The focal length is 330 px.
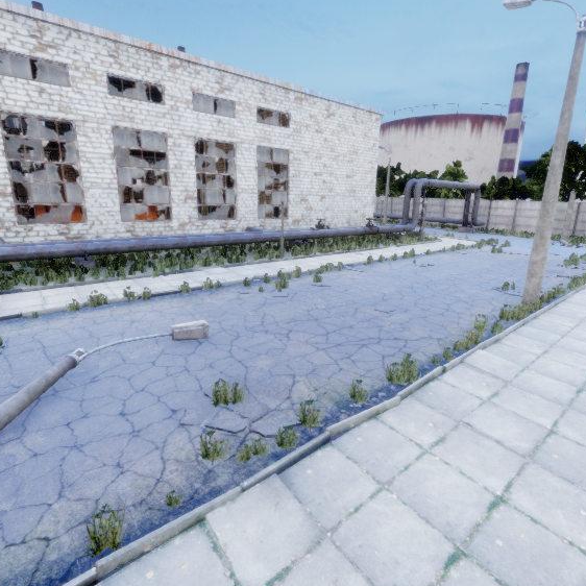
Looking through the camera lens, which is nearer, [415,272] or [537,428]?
[537,428]

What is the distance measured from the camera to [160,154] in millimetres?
35412

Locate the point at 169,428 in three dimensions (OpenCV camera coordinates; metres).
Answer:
(-1.91, 2.09, 5.42)

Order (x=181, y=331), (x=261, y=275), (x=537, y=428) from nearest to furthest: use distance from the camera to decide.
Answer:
1. (x=537, y=428)
2. (x=181, y=331)
3. (x=261, y=275)

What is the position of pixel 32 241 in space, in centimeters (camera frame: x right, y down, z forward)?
(-1300, -264, 1726)

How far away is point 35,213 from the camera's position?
19.3m

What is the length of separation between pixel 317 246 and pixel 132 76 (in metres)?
14.2

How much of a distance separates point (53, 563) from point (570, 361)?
9.79 metres

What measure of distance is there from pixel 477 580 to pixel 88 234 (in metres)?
20.9

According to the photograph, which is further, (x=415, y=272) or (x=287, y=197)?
(x=287, y=197)

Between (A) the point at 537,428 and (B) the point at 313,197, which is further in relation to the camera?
(B) the point at 313,197

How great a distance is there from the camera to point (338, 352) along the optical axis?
791 cm

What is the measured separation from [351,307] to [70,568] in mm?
8991

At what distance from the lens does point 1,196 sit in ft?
53.0

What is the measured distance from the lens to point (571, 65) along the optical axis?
9.48 m

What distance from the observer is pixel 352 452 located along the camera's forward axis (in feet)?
16.1

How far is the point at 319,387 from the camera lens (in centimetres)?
652

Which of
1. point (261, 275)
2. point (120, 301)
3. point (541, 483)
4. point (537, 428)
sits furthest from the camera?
point (261, 275)

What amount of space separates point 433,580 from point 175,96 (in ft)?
75.6

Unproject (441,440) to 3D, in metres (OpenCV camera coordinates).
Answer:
(2.29, 2.25, 5.13)

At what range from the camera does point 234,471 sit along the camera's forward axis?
459 cm

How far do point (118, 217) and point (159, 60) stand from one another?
9033 mm

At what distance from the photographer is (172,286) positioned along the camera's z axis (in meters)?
13.3
